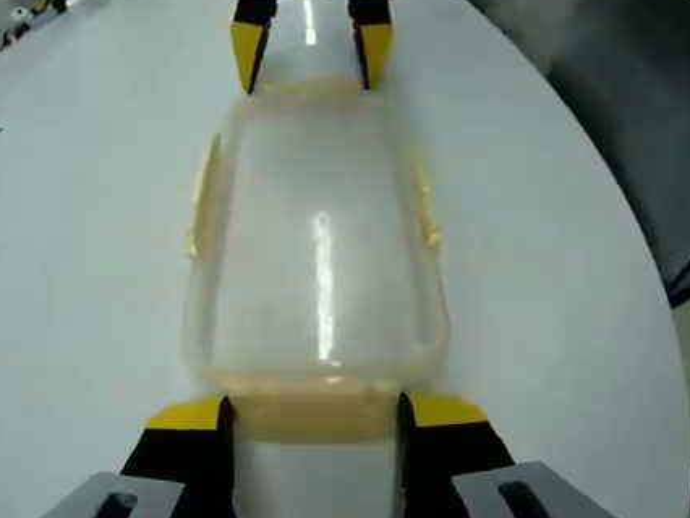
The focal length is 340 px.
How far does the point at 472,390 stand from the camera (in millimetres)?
129

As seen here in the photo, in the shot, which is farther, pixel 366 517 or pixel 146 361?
pixel 146 361

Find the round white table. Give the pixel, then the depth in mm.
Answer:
(31, 285), 143 mm

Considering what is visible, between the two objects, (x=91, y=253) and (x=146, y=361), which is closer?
(x=146, y=361)

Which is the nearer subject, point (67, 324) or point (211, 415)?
point (211, 415)

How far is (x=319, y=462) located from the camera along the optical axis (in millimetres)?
116

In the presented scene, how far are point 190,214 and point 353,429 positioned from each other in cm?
13.1

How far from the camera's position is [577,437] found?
11.5cm

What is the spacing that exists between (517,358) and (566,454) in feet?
0.181

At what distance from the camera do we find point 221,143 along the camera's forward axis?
19.1 cm

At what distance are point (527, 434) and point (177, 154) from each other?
0.241 meters

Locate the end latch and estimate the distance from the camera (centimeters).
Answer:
(315, 416), 12.0 centimeters

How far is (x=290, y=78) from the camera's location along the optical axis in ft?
0.741

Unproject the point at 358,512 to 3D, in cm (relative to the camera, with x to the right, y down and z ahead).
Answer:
(0.8, 9.8, 10.6)

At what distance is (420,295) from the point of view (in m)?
0.149

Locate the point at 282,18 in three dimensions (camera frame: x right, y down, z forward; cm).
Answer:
(-5.9, -24.3, 28.3)

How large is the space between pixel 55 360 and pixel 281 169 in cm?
16.4

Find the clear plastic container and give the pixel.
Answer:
[315, 253]

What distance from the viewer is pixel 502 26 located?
12.76 inches

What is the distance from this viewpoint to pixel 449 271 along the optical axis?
6.10 inches

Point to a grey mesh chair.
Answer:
(663, 89)
